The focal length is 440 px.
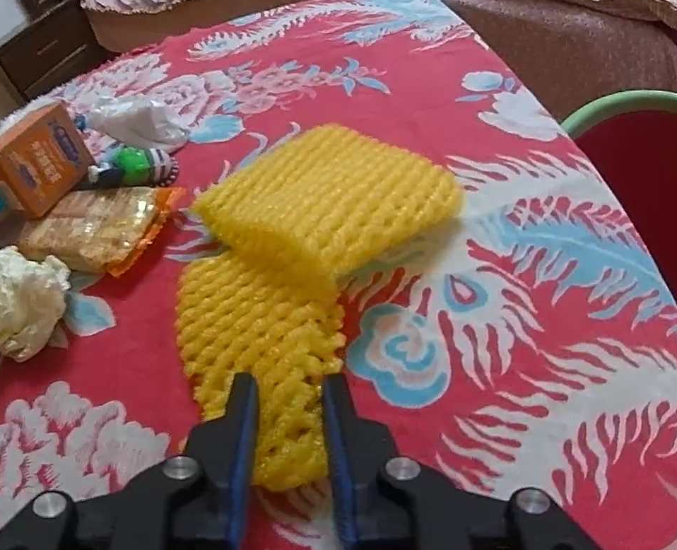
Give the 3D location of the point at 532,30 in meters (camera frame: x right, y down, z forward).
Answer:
(0.302, -0.361, 0.530)

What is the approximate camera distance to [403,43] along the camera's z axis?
0.26 meters

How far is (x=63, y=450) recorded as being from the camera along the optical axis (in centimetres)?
13.5

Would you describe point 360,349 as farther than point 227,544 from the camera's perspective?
Yes

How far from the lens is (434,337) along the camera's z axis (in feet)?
0.46

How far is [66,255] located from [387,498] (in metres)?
0.18

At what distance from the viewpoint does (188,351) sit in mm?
143

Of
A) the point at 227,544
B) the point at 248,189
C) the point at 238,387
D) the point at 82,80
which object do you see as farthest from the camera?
the point at 82,80

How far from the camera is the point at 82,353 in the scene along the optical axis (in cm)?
16.1

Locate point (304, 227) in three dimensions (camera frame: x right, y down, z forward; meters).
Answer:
(-0.011, -0.016, 0.144)

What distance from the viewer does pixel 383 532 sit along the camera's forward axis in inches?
2.67

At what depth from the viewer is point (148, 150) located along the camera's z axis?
206 mm

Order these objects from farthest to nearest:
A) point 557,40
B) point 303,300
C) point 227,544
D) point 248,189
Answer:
point 557,40
point 248,189
point 303,300
point 227,544

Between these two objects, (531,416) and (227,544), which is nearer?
(227,544)

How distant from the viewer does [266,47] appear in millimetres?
296

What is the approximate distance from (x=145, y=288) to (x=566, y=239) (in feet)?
0.57

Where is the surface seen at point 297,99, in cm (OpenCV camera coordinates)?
(-2.2, -10.3, 23.9)

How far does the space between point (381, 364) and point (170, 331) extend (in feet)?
0.27

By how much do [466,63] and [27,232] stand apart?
26.9 cm

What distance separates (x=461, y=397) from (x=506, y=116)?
14.6 cm

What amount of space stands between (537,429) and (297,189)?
118 millimetres

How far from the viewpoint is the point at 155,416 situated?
0.14 m

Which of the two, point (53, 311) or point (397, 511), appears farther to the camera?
point (53, 311)
